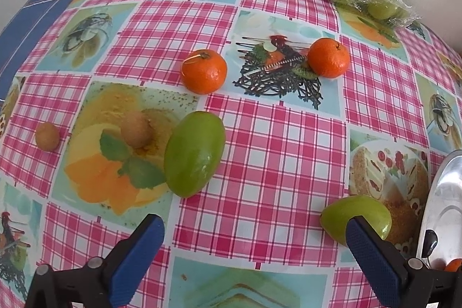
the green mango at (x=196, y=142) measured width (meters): 0.035
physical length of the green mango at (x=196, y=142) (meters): 0.056
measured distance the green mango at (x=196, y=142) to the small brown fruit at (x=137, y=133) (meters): 0.048
